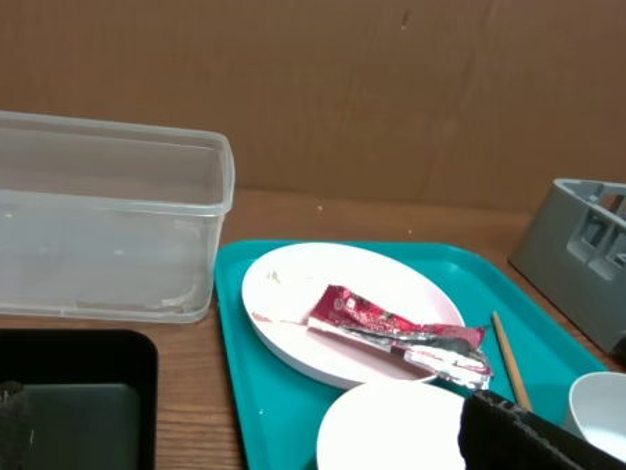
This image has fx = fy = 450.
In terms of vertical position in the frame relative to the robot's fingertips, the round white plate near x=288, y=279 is further up.
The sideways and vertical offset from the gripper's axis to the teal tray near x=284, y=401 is 2.5 cm right and 15.5 cm down.
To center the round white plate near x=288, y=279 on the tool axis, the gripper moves 3.7 cm right and 13.7 cm down.
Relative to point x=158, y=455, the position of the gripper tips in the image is higher.
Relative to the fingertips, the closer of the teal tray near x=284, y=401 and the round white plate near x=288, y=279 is the teal tray.
